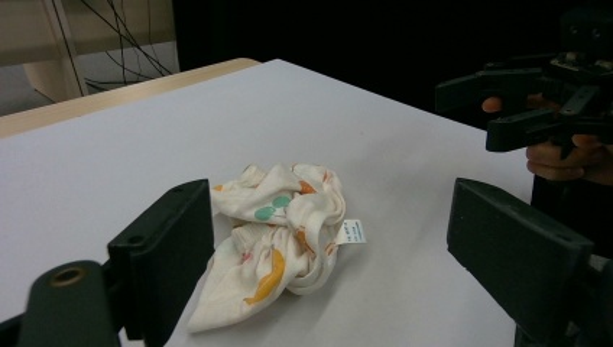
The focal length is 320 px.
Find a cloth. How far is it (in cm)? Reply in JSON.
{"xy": [279, 239], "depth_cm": 22.6}
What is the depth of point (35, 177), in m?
0.30
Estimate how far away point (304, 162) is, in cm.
38.2
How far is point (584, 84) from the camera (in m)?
0.23
